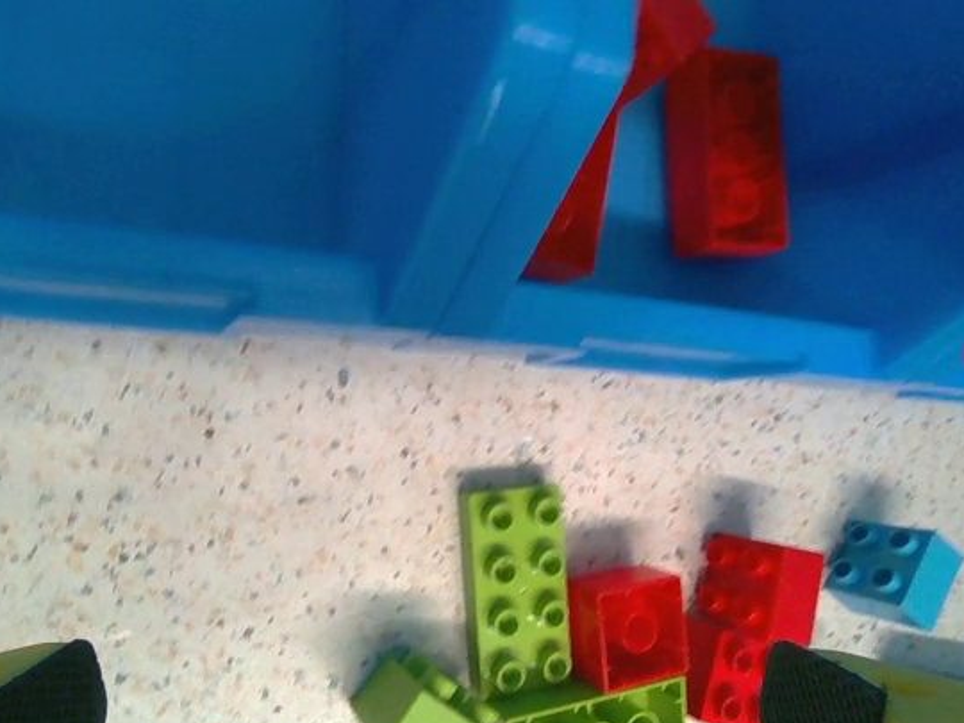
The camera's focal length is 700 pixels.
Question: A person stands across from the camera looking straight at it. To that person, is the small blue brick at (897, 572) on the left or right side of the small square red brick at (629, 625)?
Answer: Left.

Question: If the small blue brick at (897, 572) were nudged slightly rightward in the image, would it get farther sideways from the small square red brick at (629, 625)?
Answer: Yes.

